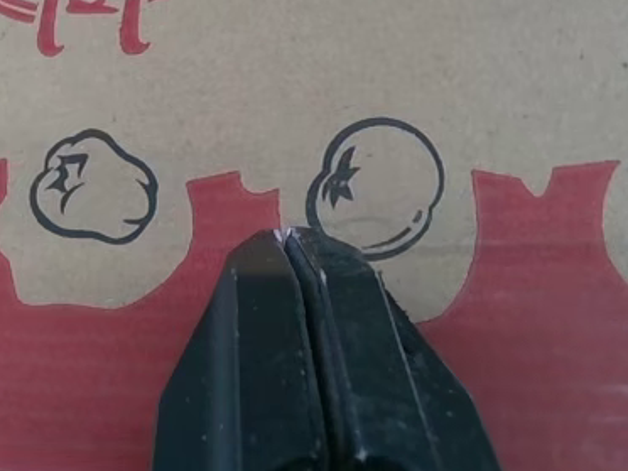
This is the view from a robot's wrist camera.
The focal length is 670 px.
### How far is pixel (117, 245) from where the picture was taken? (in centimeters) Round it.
11 cm

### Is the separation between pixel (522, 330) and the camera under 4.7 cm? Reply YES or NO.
NO

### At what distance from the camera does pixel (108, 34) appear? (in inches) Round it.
5 in

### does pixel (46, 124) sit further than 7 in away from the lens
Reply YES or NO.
NO

